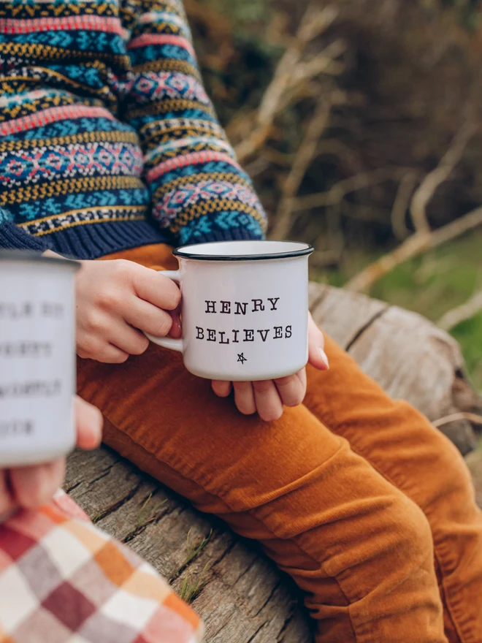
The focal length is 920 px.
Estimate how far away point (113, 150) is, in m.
0.706
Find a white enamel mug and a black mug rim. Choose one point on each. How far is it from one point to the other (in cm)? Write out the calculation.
White enamel mug: pixel (242, 308), depth: about 54.2 cm
Black mug rim: pixel (245, 256), depth: about 53.0 cm
Gap across the image: about 3.0 cm
Depth gap = 54.2 - 53.0 = 1.2 cm
Straight-line distance = sqrt(gap across the image^2 + depth gap^2) = sqrt(3.0^2 + 1.2^2) = 3.2 cm
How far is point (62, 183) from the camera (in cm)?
66.6
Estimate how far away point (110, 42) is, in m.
0.707
